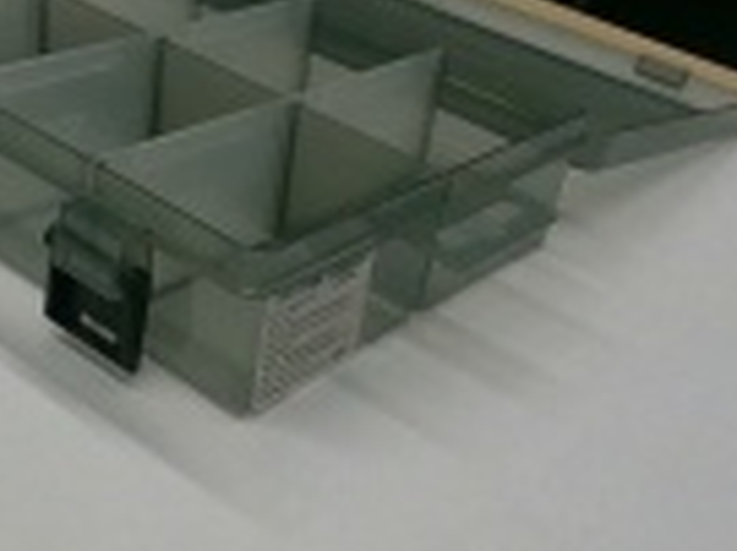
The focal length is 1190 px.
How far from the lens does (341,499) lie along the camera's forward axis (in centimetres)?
23.2

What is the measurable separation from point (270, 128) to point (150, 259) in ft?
0.20

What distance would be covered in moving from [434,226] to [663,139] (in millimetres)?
156

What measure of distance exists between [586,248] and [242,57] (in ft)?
0.37

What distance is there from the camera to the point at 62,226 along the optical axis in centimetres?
24.9

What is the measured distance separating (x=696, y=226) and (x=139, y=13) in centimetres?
18.4

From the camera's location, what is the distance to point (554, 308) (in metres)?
0.31

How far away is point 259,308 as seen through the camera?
232 mm

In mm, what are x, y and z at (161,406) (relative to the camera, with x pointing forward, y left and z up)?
(250, 44, -28)

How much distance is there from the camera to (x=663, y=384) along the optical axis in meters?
0.29

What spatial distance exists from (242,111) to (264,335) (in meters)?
0.07

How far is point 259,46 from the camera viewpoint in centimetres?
35.1

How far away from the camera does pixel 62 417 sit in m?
0.24

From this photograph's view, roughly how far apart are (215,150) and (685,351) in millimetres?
128

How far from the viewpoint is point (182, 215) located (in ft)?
0.77

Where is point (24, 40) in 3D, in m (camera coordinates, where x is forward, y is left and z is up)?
(0.341, 0.097, 0.066)

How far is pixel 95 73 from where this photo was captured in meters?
0.30

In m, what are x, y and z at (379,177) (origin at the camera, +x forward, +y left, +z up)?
(0.284, -0.003, 0.023)
